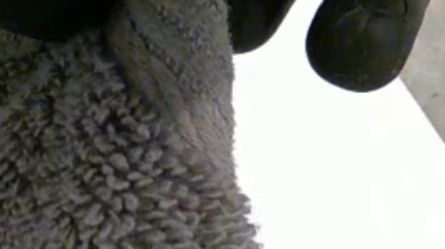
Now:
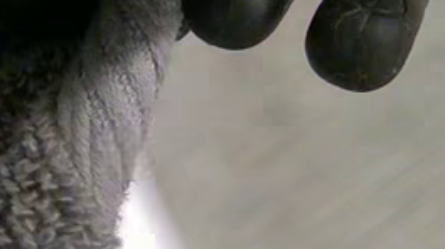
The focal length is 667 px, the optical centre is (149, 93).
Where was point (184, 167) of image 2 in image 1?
out of view
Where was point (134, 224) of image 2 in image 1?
[428, 143]
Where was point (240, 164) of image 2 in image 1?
out of view
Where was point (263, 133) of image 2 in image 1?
out of view
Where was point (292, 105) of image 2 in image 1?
out of view
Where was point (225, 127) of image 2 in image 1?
out of view
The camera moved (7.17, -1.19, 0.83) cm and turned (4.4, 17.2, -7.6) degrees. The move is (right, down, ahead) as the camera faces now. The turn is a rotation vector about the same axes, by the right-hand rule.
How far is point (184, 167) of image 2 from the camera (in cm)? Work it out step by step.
Match in image 1: out of view, so can't triangulate
Depth by eye ≈ 66.0 cm
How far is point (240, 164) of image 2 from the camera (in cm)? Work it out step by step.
Match in image 1: out of view, so can't triangulate
Depth by eye ≈ 63.8 cm
